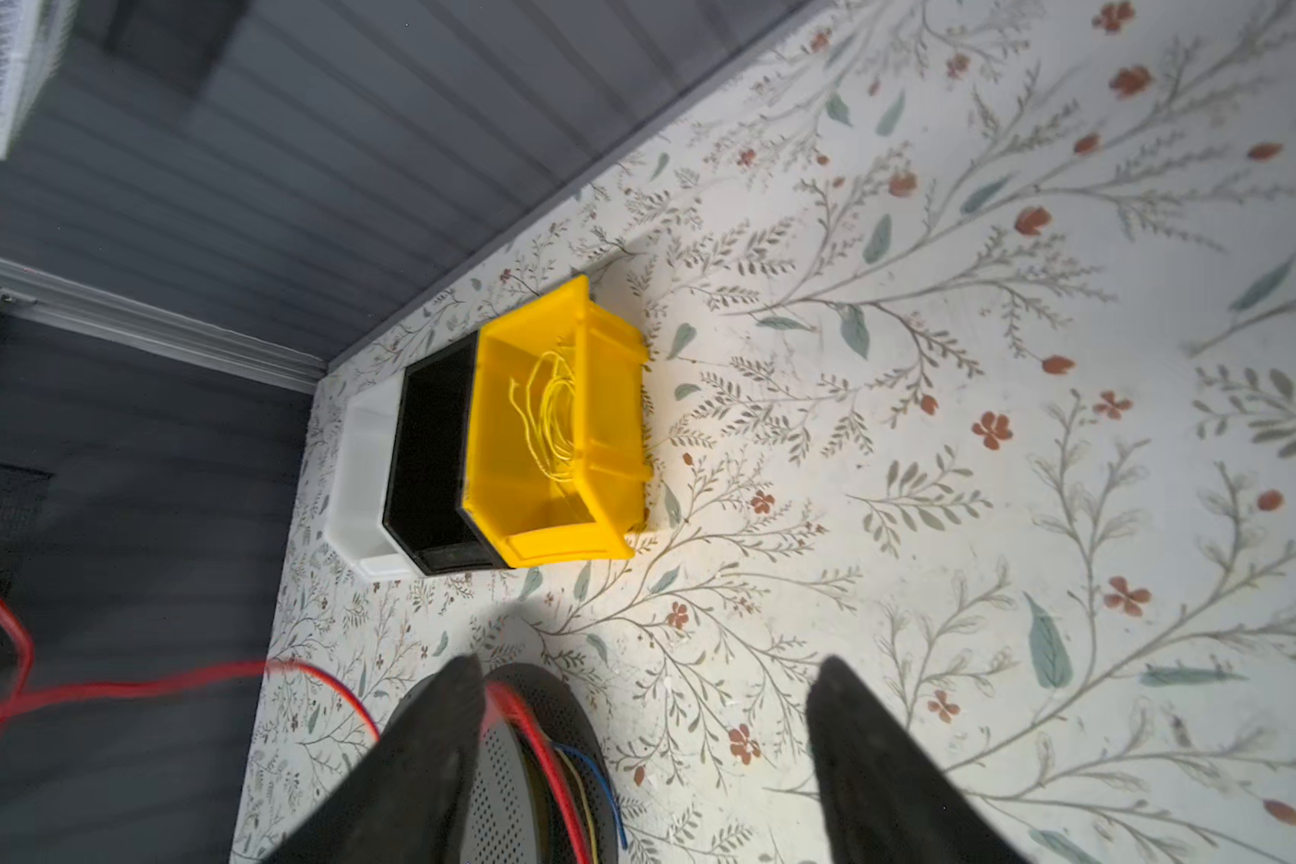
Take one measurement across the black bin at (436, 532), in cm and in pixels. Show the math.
Real size ≈ 18.1 cm
Opposite edges: (422, 359), (448, 572)
Apparent size = sqrt((448 - 422)^2 + (572 - 359)^2) = 215 px
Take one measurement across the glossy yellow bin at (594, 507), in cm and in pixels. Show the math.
Real size ≈ 13.3 cm
Opposite edges: (469, 424), (641, 419)
Apparent size = sqrt((641 - 469)^2 + (424 - 419)^2) = 172 px
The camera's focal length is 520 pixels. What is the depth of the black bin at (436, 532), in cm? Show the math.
Distance from the camera = focal length * real size / apparent size = 520 * 18.1 / 215 = 43.8 cm
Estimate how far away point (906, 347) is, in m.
0.291
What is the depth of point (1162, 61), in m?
0.251
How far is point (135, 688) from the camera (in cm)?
64.4
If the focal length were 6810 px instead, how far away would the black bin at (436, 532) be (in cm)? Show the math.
Distance from the camera = focal length * real size / apparent size = 6810 * 18.1 / 215 = 573.3 cm
